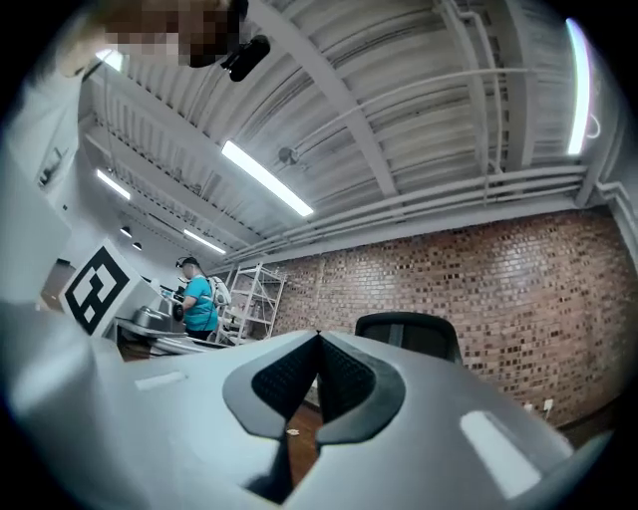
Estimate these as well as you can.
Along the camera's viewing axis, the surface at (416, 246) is 1.68 meters out.
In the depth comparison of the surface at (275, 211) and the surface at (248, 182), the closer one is the surface at (248, 182).
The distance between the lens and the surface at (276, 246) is 3.18 meters.
